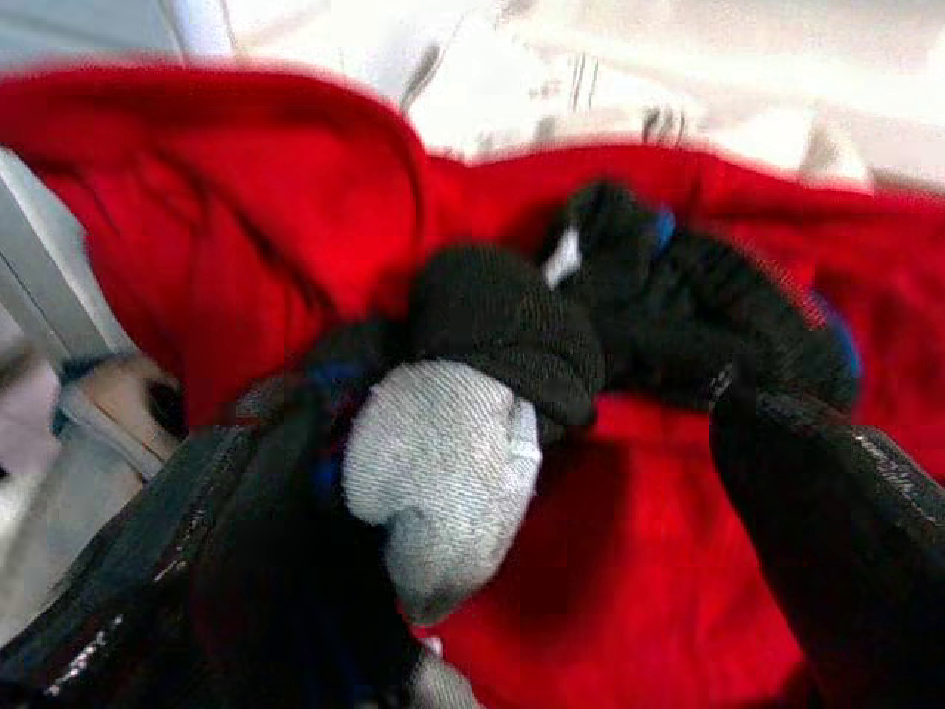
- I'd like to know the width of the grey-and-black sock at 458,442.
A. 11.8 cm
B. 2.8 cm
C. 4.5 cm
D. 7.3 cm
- B
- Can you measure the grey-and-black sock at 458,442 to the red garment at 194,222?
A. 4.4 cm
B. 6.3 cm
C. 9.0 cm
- C
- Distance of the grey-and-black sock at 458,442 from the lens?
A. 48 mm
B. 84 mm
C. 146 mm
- B
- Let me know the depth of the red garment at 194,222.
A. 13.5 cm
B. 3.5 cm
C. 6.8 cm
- A
